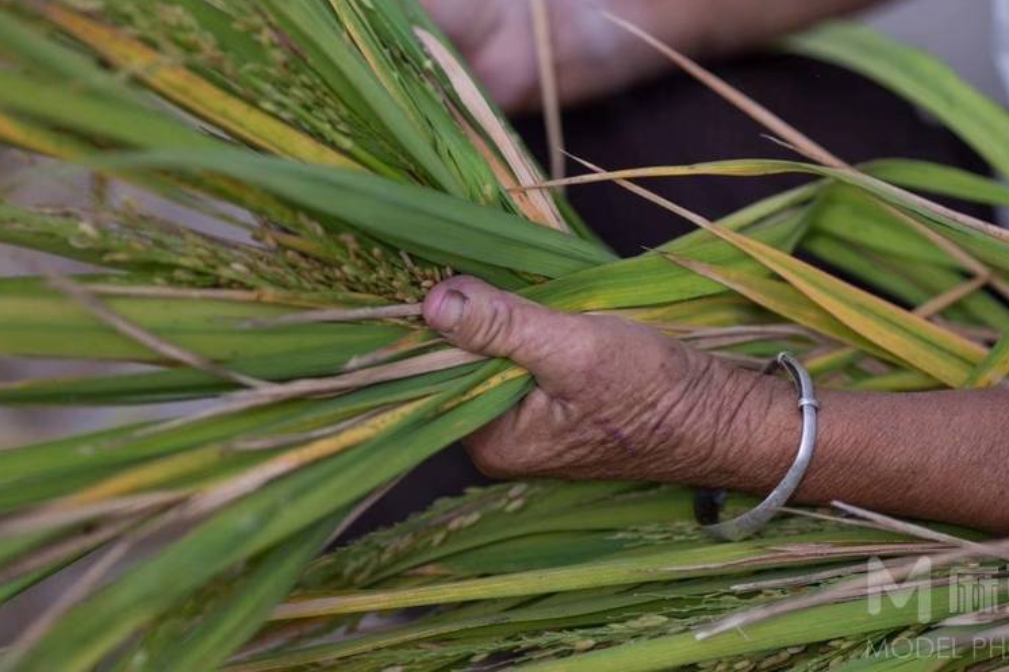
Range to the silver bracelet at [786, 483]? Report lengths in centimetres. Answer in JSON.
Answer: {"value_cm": 58.6}
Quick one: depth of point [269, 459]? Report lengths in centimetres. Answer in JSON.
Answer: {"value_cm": 52.4}
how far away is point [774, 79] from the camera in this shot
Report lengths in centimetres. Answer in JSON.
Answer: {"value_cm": 85.5}
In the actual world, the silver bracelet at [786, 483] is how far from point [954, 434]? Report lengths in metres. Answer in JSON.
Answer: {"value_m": 0.060}
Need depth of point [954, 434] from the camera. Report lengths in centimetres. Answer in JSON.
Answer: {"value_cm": 58.1}
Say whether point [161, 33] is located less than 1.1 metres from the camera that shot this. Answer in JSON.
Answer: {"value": true}
